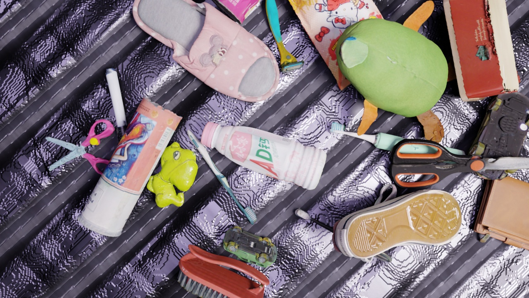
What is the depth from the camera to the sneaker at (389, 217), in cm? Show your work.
Opposite edges: (333, 234), (459, 206)
Physical size across the view ≈ 20.3 cm
Size in pixels = √((459 − 333)² + (234 − 206)²) = 129 px
Focal length ≈ 380 px
Distance = focal length × physical size / size in pixels = 380 × 20.3 / 129 = 59.8 cm
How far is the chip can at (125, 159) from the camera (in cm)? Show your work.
Opposite edges: (162, 108), (96, 233)
Physical size across the view ≈ 22.4 cm
Size in pixels = √((162 − 96)² + (233 − 108)²) = 141 px
Distance = focal length × physical size / size in pixels = 380 × 22.4 / 141 = 60.4 cm
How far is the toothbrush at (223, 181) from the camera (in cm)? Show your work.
Opposite edges: (186, 131), (254, 221)
Physical size across the view ≈ 18.7 cm
Size in pixels = √((254 − 186)² + (221 − 131)²) = 113 px
Distance = focal length × physical size / size in pixels = 380 × 18.7 / 113 = 62.9 cm
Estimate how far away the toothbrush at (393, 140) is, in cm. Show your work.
Opposite edges: (330, 124), (464, 154)
Physical size across the view ≈ 22.7 cm
Size in pixels = √((464 − 330)² + (154 − 124)²) = 137 px
Distance = focal length × physical size / size in pixels = 380 × 22.7 / 137 = 63.0 cm
